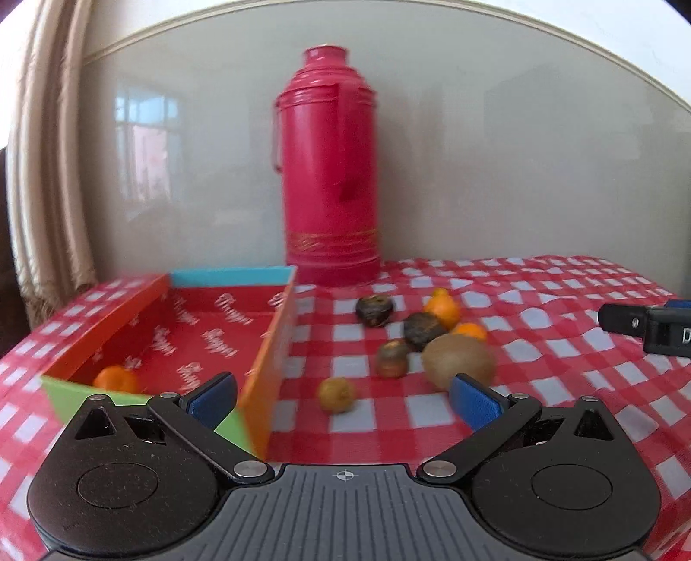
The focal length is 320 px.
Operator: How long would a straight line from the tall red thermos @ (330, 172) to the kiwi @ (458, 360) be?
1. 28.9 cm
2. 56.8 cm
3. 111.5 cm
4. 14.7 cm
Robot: 1
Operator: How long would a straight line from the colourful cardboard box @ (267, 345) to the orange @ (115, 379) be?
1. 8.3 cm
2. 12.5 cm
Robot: 2
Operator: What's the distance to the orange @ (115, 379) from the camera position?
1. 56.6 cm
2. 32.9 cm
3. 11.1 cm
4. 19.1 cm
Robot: 4
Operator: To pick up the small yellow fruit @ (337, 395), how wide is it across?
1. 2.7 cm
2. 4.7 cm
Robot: 1
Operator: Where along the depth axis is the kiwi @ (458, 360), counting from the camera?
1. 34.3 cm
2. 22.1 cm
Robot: 2
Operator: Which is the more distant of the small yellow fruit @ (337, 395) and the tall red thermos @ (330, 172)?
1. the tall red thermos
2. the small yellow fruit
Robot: 1
